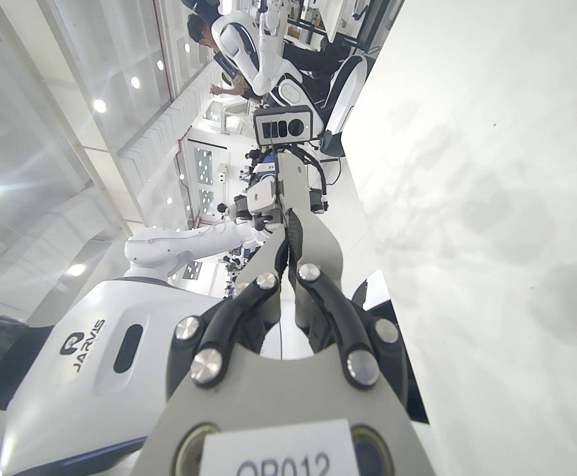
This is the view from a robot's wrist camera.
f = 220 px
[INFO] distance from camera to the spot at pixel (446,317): 0.20 metres.
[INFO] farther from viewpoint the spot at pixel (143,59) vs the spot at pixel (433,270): The spot at pixel (143,59).
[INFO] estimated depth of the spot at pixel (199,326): 0.07 metres.
